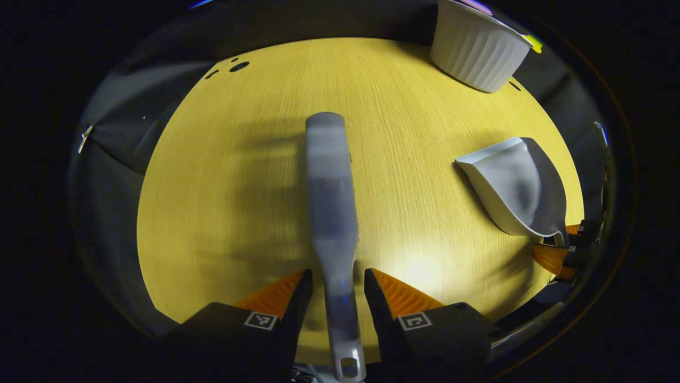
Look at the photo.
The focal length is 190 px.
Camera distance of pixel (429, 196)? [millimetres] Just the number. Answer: 158
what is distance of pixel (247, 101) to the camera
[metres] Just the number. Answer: 0.196
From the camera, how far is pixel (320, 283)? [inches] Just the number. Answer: 5.5
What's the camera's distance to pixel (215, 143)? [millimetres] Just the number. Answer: 178
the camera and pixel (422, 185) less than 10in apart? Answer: Yep
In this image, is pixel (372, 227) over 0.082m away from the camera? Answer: Yep
